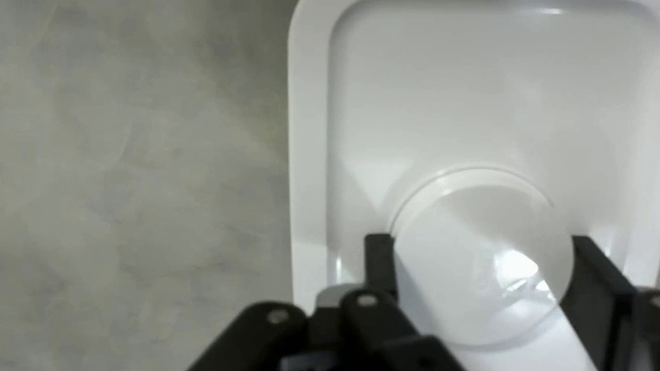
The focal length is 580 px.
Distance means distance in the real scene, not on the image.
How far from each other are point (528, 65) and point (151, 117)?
0.226 meters

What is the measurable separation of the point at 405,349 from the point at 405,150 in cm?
8.3

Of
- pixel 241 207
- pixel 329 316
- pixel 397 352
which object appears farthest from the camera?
pixel 241 207

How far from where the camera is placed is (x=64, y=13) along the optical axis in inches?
12.29

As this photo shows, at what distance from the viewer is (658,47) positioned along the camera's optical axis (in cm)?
15.7

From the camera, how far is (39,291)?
0.377 meters

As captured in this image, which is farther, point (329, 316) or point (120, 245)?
point (120, 245)

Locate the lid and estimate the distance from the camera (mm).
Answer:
[487, 83], 164 mm

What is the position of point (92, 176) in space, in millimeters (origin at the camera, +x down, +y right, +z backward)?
(-5, -134, -344)

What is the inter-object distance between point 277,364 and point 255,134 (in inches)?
9.03

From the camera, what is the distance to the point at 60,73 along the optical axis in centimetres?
32.4

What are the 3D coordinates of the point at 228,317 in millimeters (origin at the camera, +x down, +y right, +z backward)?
(84, -64, -371)

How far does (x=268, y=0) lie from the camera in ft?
0.982

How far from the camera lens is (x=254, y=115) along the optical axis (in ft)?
1.055

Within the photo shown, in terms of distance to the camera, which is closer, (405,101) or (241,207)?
(405,101)

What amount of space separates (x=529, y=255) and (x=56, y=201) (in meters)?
0.290

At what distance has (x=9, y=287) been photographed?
0.377 meters

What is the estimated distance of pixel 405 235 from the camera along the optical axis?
157mm
